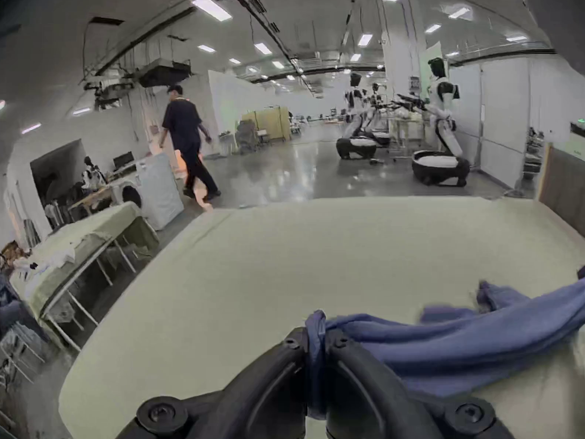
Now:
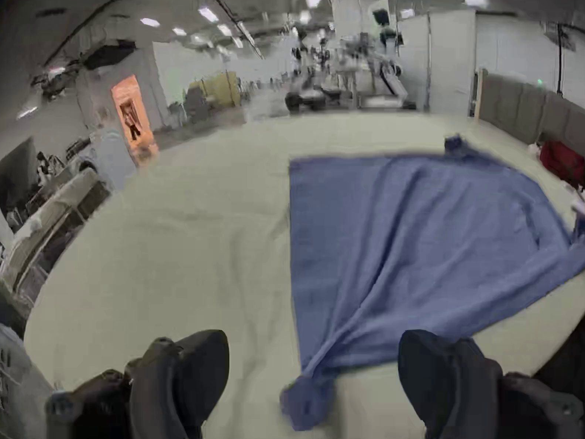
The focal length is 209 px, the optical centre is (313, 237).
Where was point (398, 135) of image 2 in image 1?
[471, 252]
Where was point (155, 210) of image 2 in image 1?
[199, 335]
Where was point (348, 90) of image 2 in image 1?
[399, 137]
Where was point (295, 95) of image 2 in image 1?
[346, 142]
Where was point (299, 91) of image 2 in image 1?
[350, 138]
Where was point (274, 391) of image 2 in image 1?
out of view
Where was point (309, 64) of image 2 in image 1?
[361, 110]
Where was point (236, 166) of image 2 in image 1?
[293, 290]
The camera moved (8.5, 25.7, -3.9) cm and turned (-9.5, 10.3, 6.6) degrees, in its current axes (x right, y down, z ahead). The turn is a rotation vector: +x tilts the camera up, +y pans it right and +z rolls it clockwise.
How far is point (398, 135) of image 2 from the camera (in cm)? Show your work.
Same point in image 1: (471, 252)
Lens distortion: too large to triangulate
Estimated depth ~ 63.9 cm
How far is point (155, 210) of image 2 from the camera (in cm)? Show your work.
Same point in image 1: (199, 335)
Lens distortion: too large to triangulate
Estimated depth ~ 42.5 cm
